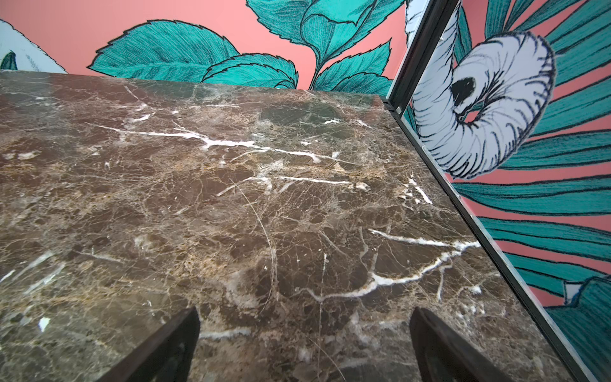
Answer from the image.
Prompt: Give the depth of the spot at (493,241) relative to the camera. In metres, please. Answer in a sentence.
Response: The spot at (493,241) sits about 0.278m away.

Prompt: Would you say the spot at (401,162) is behind the spot at (497,354), depth-wise, from the camera's view?
Response: Yes.

Prompt: Of the spot at (396,346) and the spot at (425,362), which is a longer way from the camera? Answer in a sentence.
Response: The spot at (396,346) is further away.

Prompt: Distance of the spot at (404,78) from the lens? In metres, please. Tell me briefly.
Response: Around 0.406m.

Prompt: What's the distance to the spot at (450,59) from the camera position? In metres, please. Tell me briefly.
Response: Around 0.337m.

Prompt: How far are the spot at (401,162) and the spot at (425,362) from each other? In metres, please. Tell me briefly.
Response: Somewhere around 0.242m.

